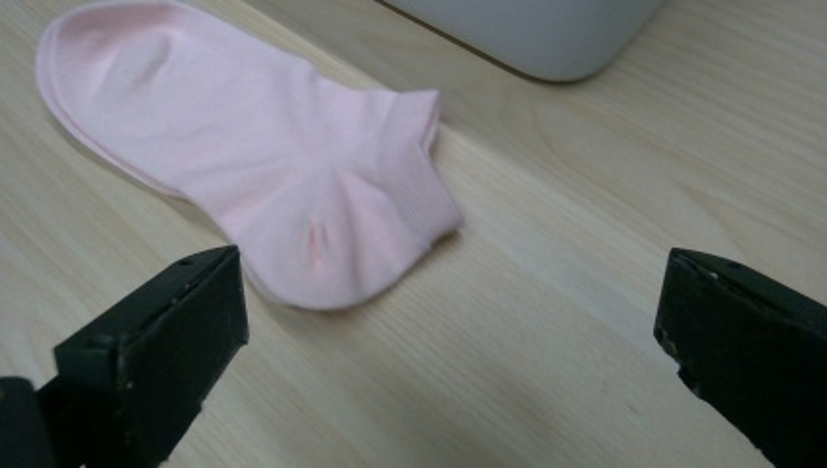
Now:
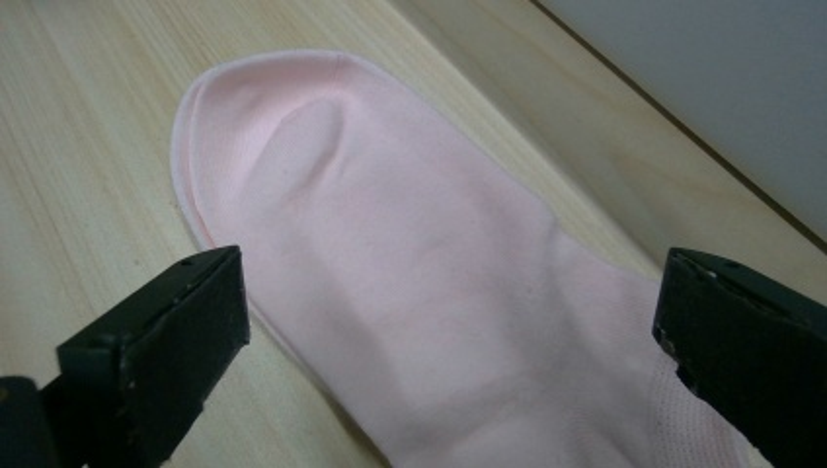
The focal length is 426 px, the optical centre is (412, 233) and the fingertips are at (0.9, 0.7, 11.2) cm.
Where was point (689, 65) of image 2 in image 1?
out of view
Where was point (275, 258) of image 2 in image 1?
[126, 126]
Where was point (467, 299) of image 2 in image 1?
[263, 123]
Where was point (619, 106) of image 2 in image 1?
[364, 9]
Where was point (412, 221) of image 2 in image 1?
[222, 89]
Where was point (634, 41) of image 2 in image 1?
out of view
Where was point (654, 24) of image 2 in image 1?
out of view
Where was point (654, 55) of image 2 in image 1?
out of view
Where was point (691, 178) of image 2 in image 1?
[416, 42]
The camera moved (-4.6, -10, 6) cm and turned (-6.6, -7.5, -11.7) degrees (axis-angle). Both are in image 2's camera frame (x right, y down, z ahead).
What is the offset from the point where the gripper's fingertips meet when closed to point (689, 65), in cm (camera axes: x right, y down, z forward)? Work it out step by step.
Match in image 1: out of view, so can't triangulate
Depth by eye ≈ 12.3 cm
Right of the camera = (x - centre x) * depth / focal length = (689 - 412) * 12.3 / 426 = 8.0 cm
Down from the camera = (y - centre y) * depth / focal length = (65 - 233) * 12.3 / 426 = -4.9 cm
From the fingertips = (right, down, depth) - fingertips = (8.0, -4.9, 12.3) - (0.9, 0.7, 11.2) = (7.1, -5.6, 1.1) cm
Would closing now pinch that exact spot? no
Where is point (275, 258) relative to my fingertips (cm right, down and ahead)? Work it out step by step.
Match in image 1: (126, 126)
Lens distortion: small
Without the rotation = (126, 126) rotated by (6.6, 7.5, 11.7) degrees = (221, 33)
Parallax in y = 33 - 258 = -225 px
Pixels from centre = 33 - 233 = -200 px
Depth = (focal length * move down - pixels from centre * move ahead) / parallax = (426 * (-10) - (-200) * 6) / (-225) = (-4260 - (-1200)) / (-225) = -3060 / (-225) = 13.6 cm
Right of the camera = (x - centre x) * depth / focal length = (275 - 412) * 13.6 / 426 = -4.4 cm
Down from the camera = (y - centre y) * depth / focal length = (258 - 233) * 13.6 / 426 = 0.8 cm
From the fingertips = (right, down, depth) - fingertips = (-4.4, 0.8, 13.6) - (0.9, 0.7, 11.2) = (-5.3, 0.1, 2.4) cm
Would closing now pinch that exact spot? no
